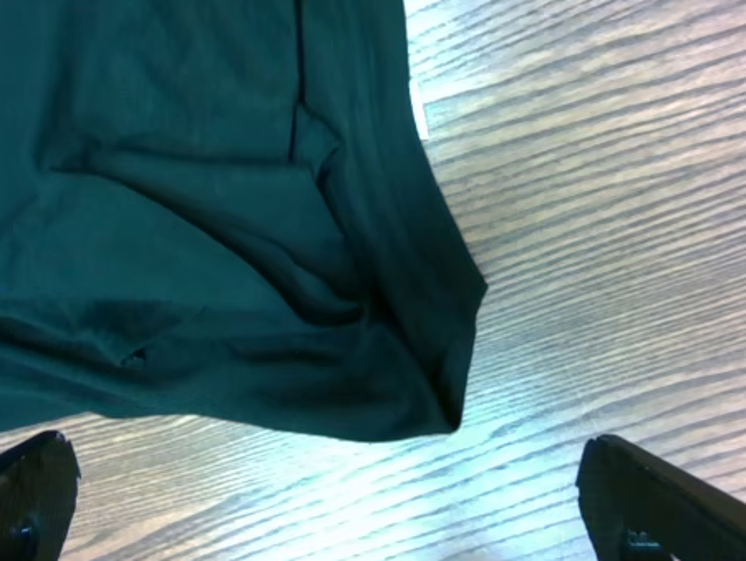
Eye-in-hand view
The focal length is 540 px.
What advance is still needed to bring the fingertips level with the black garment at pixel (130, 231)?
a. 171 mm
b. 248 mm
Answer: a.
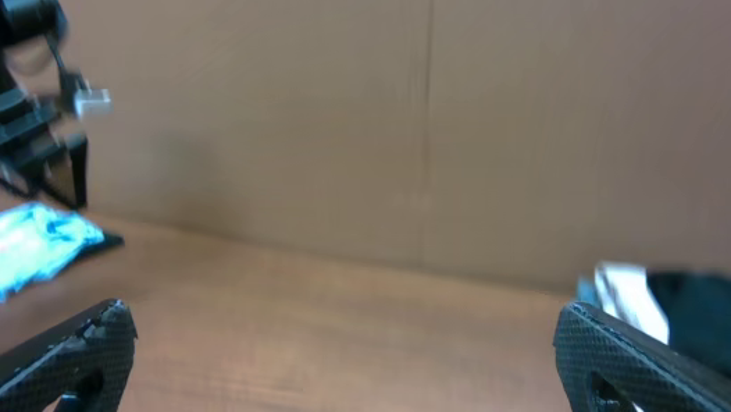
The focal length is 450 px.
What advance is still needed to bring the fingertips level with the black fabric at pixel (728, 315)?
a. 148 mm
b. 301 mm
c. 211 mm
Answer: c.
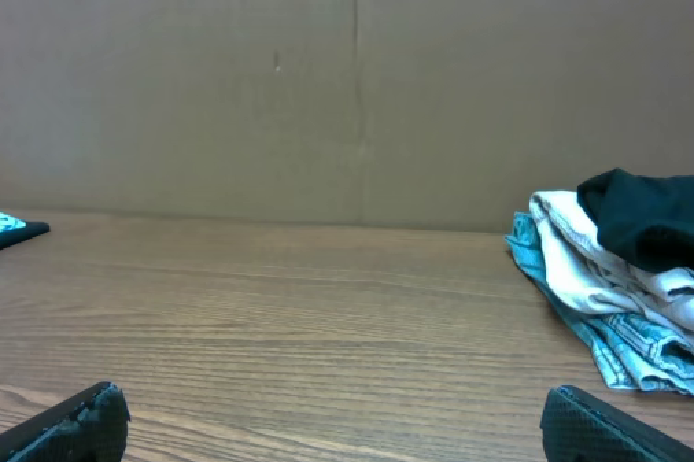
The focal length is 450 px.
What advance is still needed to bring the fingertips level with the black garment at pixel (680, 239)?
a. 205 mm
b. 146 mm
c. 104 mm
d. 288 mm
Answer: a.
